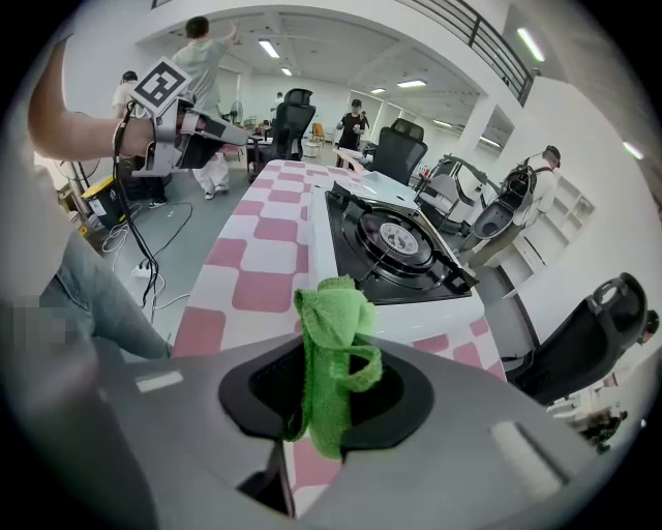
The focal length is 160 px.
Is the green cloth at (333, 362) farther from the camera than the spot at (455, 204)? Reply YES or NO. NO
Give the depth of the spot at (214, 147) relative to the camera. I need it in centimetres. Roughly 18.2 centimetres.
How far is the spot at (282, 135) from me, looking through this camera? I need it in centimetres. It's 125.4 centimetres away.
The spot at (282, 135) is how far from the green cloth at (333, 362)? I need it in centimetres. They're about 178.9 centimetres apart.
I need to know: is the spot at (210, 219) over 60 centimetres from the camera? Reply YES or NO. YES
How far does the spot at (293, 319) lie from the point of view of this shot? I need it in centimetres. About 19.6 centimetres from the camera.
